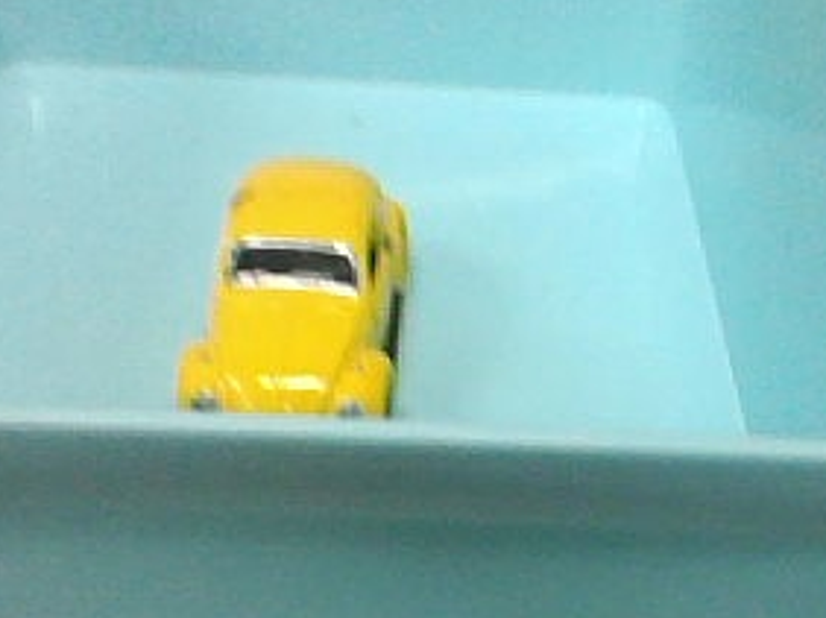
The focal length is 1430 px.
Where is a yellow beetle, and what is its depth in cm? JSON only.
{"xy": [317, 241], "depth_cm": 33.0}
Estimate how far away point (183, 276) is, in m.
0.382
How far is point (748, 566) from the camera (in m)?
0.195
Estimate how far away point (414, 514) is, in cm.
18.6
